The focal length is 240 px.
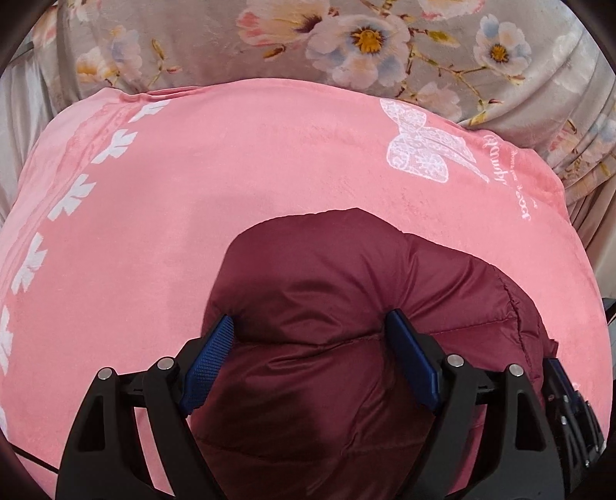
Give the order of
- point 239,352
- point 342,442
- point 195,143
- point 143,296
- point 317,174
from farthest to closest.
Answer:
1. point 195,143
2. point 317,174
3. point 143,296
4. point 239,352
5. point 342,442

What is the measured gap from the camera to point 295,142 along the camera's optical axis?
0.32 m

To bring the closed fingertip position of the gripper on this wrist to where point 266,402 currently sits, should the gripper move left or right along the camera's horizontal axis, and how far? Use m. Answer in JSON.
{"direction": "left", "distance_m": 0.018}

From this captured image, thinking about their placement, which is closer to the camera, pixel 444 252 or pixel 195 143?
pixel 444 252

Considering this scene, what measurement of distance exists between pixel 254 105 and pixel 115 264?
348mm

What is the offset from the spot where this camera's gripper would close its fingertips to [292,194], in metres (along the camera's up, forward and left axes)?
(0.098, 0.137, 0.018)

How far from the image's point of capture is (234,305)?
0.348ft

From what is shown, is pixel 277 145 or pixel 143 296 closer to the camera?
pixel 143 296

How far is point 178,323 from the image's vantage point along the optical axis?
170 millimetres

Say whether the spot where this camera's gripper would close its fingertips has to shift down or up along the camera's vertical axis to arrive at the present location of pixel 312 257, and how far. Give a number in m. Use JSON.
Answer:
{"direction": "up", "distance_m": 0.032}

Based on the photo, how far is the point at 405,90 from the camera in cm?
42.4

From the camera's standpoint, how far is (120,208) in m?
0.25

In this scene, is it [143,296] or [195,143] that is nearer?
[143,296]

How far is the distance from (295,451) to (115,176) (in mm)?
436

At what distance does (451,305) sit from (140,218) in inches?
12.58

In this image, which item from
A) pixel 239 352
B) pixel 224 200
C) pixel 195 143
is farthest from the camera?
pixel 195 143

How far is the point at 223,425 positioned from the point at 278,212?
0.21m

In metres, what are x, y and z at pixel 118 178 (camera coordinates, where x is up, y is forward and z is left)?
(0.116, 0.285, 0.310)

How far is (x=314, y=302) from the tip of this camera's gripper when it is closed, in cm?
3.3

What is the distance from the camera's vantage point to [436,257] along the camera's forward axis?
0.12 meters

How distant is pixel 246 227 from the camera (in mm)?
238

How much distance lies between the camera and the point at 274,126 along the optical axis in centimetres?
33.9

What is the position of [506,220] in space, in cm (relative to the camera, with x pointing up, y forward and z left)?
(4.6, 27.5, -31.4)

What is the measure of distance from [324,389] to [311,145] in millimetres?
312

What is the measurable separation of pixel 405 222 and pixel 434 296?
0.516ft

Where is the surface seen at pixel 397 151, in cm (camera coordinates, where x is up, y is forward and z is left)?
(15.5, 33.5, -14.1)

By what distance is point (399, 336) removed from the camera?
0.10m
